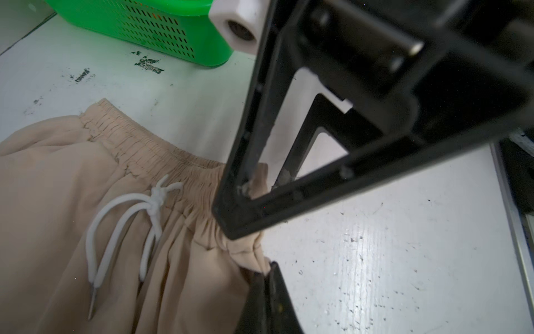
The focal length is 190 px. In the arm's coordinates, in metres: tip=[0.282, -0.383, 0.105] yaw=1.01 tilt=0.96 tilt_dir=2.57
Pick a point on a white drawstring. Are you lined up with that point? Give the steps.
White drawstring: pixel (156, 199)
Where the gripper would land if it went straight down: (263, 271)
Error right in the image: about -0.097 m
Error up in the image: about 0.055 m
Image right, in the arm's axes = (cos(yaw), sin(yaw)) = (cos(1.01), sin(1.01)) = (0.532, 0.847)
Image up, in the arm's axes = (-sin(yaw), cos(yaw)) = (-0.847, 0.532)
Move = error right * image right + error up * image up = -0.097 * (0.532, 0.847) + 0.055 * (-0.847, 0.532) = (-0.098, -0.053) m
New position = tip + move = (0.282, -0.383) + (-0.098, -0.053) = (0.184, -0.436) m
Length of the move = sqrt((-0.098)^2 + (-0.053)^2) = 0.111 m
Lined up (within 0.02 m)? 0.111 >= 0.02, so no
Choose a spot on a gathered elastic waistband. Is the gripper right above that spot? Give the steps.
Gathered elastic waistband: pixel (161, 156)
Where the gripper would land if it went straight down: (263, 271)
Error right in the image: about -0.109 m
Error up in the image: about 0.102 m
Image right, in the arm's axes = (cos(yaw), sin(yaw)) = (cos(1.01), sin(1.01)) = (0.532, 0.847)
Image up, in the arm's axes = (-sin(yaw), cos(yaw)) = (-0.847, 0.532)
Move = error right * image right + error up * image up = -0.109 * (0.532, 0.847) + 0.102 * (-0.847, 0.532) = (-0.144, -0.038) m
New position = tip + move = (0.282, -0.383) + (-0.144, -0.038) = (0.138, -0.421) m
Length of the move = sqrt((-0.144)^2 + (-0.038)^2) = 0.149 m
Lined up (within 0.02 m)? 0.149 >= 0.02, so no
